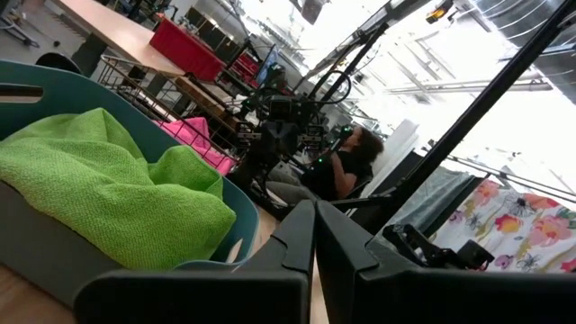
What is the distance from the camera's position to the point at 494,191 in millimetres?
2668

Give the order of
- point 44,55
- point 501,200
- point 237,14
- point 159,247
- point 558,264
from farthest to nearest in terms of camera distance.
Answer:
point 237,14
point 501,200
point 558,264
point 44,55
point 159,247

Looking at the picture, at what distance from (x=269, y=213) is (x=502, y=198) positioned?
2613 mm

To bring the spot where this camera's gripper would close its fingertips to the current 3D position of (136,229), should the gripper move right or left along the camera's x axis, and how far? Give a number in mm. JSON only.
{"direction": "left", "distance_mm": 128}

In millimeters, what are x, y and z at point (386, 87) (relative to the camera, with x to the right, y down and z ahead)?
(1568, -1248, 4722)

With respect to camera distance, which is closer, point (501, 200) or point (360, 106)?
point (501, 200)

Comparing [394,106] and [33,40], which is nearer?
[33,40]

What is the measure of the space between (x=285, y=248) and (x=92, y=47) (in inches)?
73.50

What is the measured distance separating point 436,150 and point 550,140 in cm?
342.3

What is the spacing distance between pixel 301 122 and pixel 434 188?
3360 mm

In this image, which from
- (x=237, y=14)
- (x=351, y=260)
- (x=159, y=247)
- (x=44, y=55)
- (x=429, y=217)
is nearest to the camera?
(x=351, y=260)

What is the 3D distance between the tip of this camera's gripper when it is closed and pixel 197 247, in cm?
17.9

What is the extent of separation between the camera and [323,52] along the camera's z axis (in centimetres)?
466.5

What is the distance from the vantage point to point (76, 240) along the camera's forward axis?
0.216 meters

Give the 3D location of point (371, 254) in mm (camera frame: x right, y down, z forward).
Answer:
(18, 20, 65)

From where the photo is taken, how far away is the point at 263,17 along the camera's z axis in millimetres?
4621

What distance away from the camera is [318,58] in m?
4.709

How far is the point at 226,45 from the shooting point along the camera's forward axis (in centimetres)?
440.9

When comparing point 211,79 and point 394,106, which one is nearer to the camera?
point 211,79

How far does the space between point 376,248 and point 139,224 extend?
0.211 meters

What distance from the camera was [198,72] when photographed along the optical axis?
2.068 m

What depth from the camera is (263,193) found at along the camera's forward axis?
2.657 ft

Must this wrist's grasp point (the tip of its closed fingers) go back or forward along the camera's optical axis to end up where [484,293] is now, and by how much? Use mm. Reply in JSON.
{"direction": "back", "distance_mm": 75}

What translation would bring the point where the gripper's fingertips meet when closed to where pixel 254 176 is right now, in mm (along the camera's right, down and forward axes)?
(-105, 14, 665)

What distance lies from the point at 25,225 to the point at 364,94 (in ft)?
16.242

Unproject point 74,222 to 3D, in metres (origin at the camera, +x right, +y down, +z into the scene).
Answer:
(-0.151, 0.041, 0.202)

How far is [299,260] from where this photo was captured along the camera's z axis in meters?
0.062
